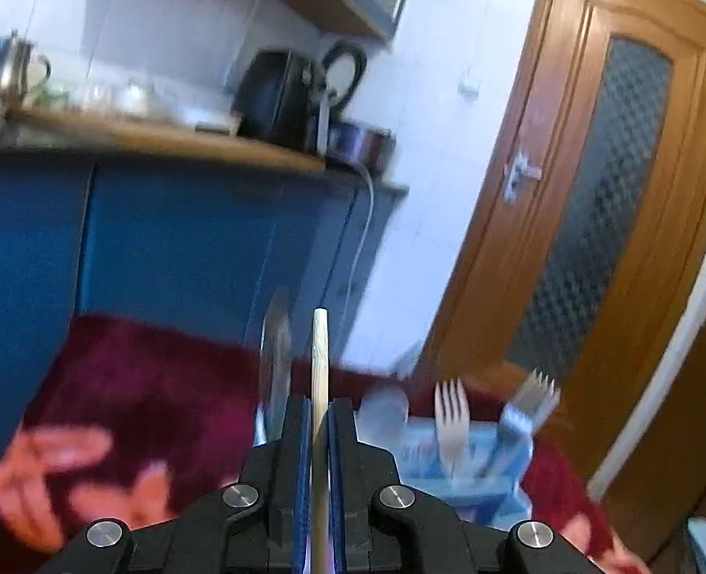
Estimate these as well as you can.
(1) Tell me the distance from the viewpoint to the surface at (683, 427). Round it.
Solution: I'd estimate 107 cm.
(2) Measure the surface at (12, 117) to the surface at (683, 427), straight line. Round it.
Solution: My estimate is 188 cm.
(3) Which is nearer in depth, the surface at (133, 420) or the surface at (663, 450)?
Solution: The surface at (133, 420) is closer.
